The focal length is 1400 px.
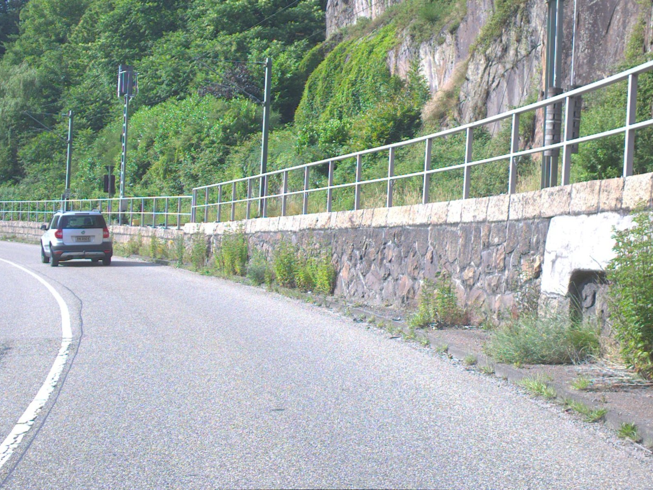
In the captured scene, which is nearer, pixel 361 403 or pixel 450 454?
pixel 450 454

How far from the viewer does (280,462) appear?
29.1 feet

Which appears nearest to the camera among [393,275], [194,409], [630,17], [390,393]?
[194,409]

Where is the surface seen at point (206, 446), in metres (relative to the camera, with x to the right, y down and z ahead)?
(-0.81, 1.36, 9.50)

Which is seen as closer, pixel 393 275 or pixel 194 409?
pixel 194 409

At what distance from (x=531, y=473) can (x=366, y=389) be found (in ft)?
14.3

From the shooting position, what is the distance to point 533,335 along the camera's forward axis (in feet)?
44.2

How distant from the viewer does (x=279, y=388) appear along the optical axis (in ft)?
41.2

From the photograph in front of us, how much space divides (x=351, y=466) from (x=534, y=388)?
11.7 feet

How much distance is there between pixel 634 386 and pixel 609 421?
129 centimetres

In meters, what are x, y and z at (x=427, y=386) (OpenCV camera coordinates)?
(0.92, 1.27, 12.69)

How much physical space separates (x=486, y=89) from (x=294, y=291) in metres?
23.5

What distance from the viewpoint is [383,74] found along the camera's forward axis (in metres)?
67.7

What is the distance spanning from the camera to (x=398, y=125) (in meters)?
53.8

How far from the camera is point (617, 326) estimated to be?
1321cm

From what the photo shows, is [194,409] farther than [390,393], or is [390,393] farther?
[390,393]

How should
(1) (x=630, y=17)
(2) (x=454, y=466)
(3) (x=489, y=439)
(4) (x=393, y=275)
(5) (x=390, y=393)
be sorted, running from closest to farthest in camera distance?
(2) (x=454, y=466)
(3) (x=489, y=439)
(5) (x=390, y=393)
(4) (x=393, y=275)
(1) (x=630, y=17)

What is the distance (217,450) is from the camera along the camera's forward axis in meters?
9.26

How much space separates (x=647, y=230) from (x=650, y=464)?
371 centimetres

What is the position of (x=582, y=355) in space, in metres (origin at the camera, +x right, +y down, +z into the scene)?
(2.42, 1.03, 13.23)

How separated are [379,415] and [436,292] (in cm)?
734

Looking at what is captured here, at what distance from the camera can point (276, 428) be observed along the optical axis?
33.9ft

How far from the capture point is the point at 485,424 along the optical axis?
34.2ft
